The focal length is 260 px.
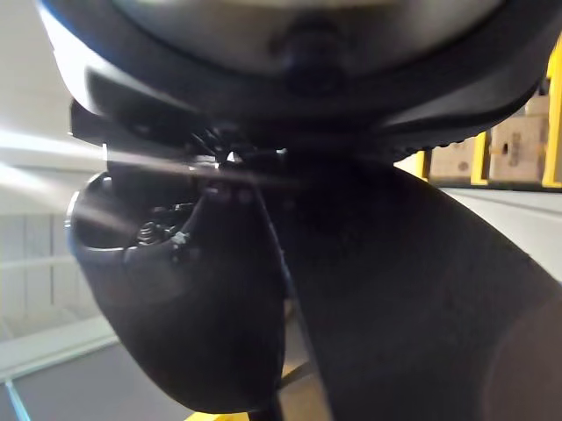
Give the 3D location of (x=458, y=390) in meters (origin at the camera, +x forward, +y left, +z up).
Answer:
(0.048, -0.031, -0.032)

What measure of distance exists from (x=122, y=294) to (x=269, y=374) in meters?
0.044

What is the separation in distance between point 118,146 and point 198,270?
0.035 metres

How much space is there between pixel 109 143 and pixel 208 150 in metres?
0.023

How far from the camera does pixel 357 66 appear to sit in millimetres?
46

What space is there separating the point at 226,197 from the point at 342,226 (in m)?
0.028

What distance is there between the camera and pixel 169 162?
66 mm

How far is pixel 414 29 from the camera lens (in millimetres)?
43

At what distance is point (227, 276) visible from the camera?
0.062 metres

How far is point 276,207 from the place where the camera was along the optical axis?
64 millimetres

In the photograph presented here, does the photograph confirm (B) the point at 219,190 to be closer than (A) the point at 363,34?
No

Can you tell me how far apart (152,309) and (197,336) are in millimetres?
13

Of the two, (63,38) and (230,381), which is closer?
(63,38)

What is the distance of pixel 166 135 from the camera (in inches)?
2.43

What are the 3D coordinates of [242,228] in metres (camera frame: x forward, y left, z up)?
(0.063, 0.010, -0.003)

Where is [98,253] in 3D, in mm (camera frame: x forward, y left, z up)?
(56, 39, -8)

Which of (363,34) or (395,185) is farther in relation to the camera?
(395,185)

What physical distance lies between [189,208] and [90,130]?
2.8 cm

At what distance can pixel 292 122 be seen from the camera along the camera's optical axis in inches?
2.15

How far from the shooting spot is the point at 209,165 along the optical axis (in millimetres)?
65

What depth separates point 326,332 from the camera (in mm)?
51
